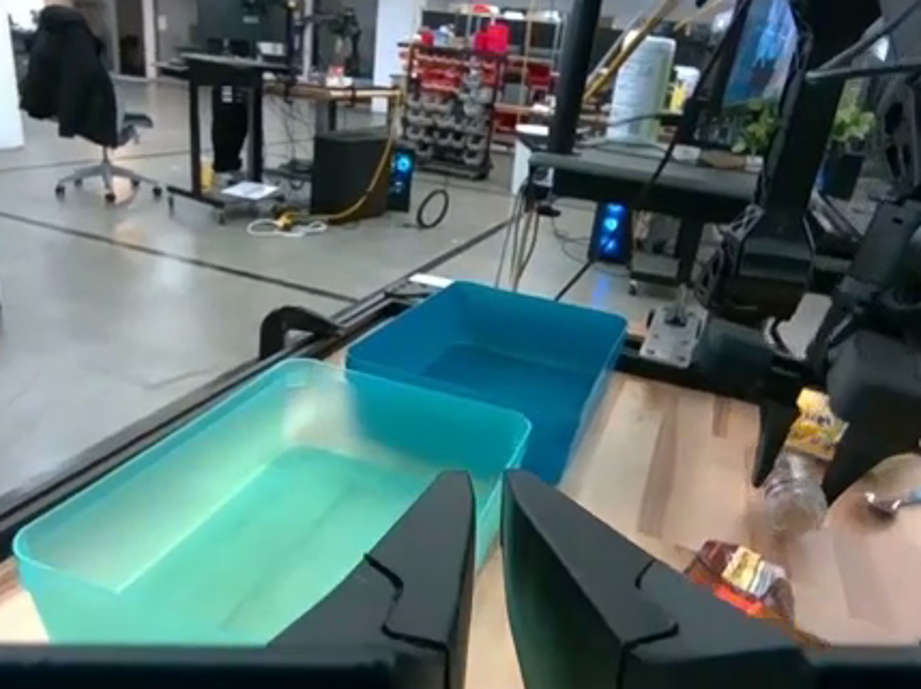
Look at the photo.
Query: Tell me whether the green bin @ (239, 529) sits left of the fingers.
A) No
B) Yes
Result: B
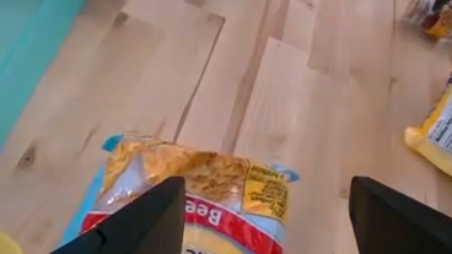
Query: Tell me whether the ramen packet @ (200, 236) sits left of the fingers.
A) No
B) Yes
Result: B
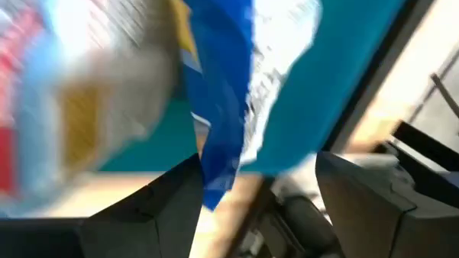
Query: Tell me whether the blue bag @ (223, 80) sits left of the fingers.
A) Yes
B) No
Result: A
